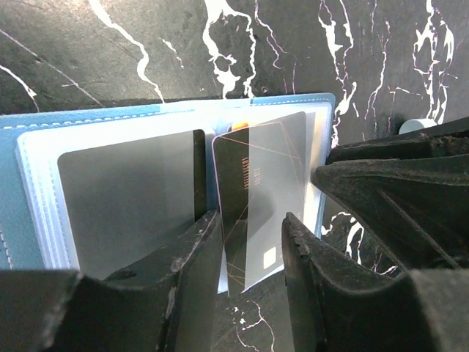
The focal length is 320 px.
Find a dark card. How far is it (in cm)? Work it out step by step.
Position in the image: (133, 182)
Edges: (69, 218), (206, 194)
Span in the image = sqrt((206 - 69)^2 + (218 - 194)^2) = 139 px
Real span ≈ 5.3 cm
Depth = focal length * real span / span in the image = 320 * 5.3 / 139 = 12.2 cm
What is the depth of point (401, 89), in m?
0.216
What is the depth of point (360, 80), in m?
0.187
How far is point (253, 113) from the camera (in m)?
0.143
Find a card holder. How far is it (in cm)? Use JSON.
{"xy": [14, 146], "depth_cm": 9.7}
